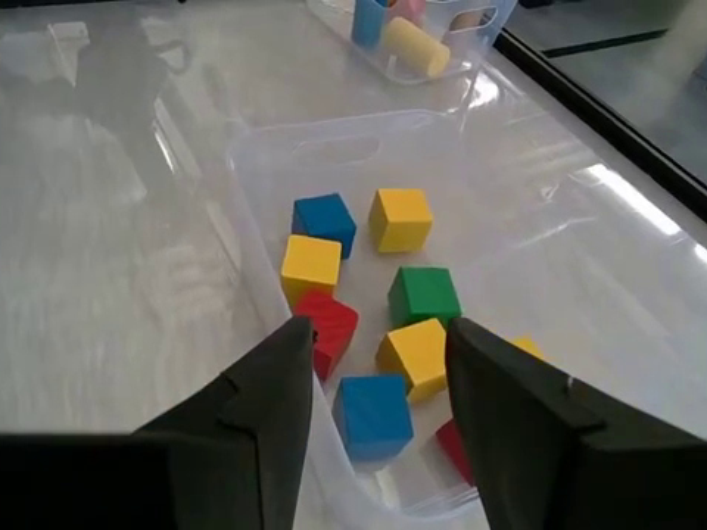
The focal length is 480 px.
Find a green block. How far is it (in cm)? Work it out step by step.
Position in the image: (421, 296)
Opposite edges: (389, 297), (455, 295)
Size in the image = sqrt((455 - 389)^2 + (297 - 295)^2) = 66 px
True size: about 3.7 cm
Distance = focal length * true size / size in the image = 480 * 3.7 / 66 = 26.9 cm
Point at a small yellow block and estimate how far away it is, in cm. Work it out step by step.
Position in the image: (312, 255)
Opposite edges: (281, 267), (338, 277)
Size in the image = sqrt((338 - 281)^2 + (277 - 267)^2) = 58 px
True size: about 3.1 cm
Distance = focal length * true size / size in the image = 480 * 3.1 / 58 = 25.7 cm
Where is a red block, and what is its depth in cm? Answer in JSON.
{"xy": [333, 317], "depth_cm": 23.9}
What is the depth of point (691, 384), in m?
0.288
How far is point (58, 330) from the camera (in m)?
0.253
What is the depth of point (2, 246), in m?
0.280
